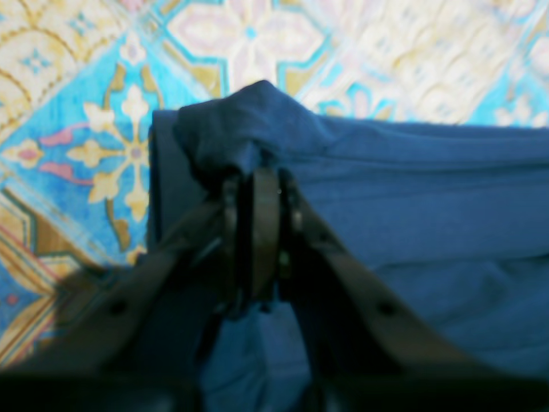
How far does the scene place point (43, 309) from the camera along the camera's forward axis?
0.133 metres

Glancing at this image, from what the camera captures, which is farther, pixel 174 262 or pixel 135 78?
pixel 135 78

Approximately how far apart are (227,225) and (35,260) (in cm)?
10.5

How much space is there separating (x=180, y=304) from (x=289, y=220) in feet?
0.128

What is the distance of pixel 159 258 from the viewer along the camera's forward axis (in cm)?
7.7

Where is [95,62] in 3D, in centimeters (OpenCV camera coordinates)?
(-8.7, -7.0, 14.7)

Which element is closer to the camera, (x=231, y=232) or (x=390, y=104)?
(x=231, y=232)

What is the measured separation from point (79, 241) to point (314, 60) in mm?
154

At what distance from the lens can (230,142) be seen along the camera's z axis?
0.369 ft

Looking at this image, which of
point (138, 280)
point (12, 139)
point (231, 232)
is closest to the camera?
point (138, 280)

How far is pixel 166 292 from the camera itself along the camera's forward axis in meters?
0.067

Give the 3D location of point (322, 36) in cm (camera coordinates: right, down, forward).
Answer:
(2.7, -9.6, 17.8)

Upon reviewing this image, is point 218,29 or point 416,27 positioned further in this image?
point 416,27

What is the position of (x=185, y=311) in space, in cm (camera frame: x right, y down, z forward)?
(-2.3, 2.6, 7.7)

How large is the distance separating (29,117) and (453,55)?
0.240m

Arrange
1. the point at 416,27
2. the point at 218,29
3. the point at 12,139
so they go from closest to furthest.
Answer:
the point at 12,139 → the point at 218,29 → the point at 416,27

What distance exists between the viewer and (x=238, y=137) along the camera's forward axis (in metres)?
0.113

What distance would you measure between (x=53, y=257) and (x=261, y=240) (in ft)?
0.347

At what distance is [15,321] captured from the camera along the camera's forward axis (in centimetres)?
13.1

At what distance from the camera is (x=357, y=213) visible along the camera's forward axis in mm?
145

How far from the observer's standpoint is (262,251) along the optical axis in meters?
0.096

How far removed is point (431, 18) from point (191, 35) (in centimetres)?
14.9

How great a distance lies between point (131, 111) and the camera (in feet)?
0.489
